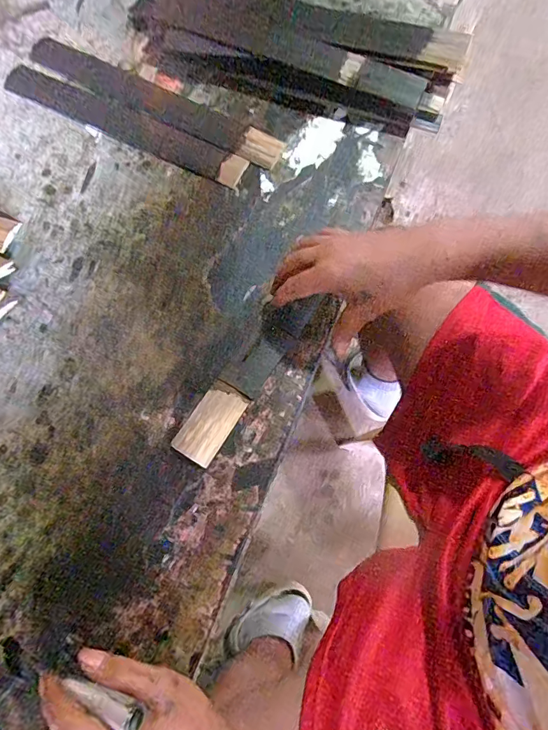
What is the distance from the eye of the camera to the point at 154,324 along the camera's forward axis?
1.533 ft

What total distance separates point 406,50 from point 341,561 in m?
0.863

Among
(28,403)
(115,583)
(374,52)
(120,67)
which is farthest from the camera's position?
(120,67)

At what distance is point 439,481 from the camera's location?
482 mm

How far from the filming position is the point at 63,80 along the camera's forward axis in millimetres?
554

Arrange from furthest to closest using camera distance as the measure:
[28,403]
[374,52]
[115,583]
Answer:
1. [374,52]
2. [28,403]
3. [115,583]

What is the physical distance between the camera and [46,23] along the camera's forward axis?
1.894 feet

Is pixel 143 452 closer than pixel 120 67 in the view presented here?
Yes

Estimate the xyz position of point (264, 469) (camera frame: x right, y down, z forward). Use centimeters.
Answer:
(-0.9, 10.1, 41.7)

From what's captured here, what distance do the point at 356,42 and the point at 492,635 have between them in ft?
1.980

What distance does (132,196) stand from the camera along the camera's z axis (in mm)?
514

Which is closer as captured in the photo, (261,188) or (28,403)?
(28,403)

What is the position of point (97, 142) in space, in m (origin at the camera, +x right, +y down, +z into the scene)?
(-0.217, -0.274, 0.532)

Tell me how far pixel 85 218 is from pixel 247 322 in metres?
0.235

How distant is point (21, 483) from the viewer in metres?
0.423

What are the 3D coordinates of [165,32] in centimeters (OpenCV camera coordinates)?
(-13.9, -42.6, 55.3)

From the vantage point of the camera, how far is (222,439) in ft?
1.396

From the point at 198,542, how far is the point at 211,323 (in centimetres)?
21.9

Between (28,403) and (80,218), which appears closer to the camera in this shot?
(28,403)

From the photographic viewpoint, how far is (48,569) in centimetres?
39.8

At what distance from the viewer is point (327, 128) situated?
529 millimetres

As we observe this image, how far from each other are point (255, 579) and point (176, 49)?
34.85 inches

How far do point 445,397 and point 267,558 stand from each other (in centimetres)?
57.0
